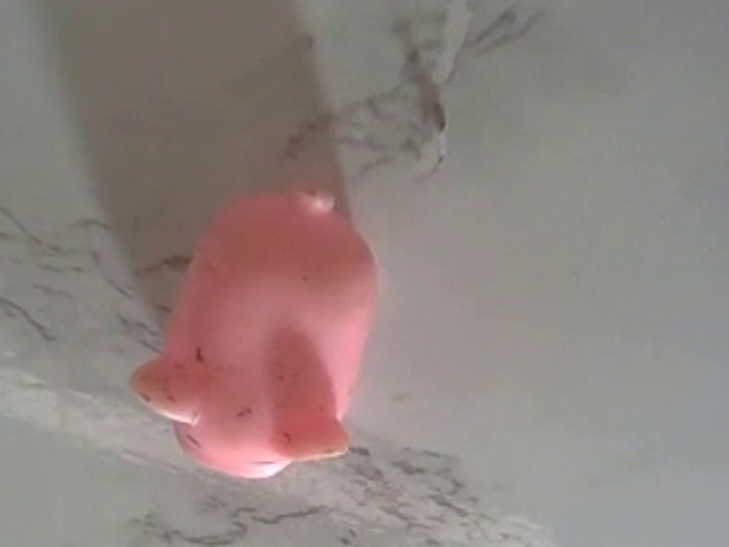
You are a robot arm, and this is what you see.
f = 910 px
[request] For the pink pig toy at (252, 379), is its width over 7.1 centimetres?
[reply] nope
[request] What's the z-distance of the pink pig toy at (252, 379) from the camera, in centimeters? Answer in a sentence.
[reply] That's 13.2 centimetres.
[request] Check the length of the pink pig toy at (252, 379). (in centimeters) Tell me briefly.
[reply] around 4.3 centimetres
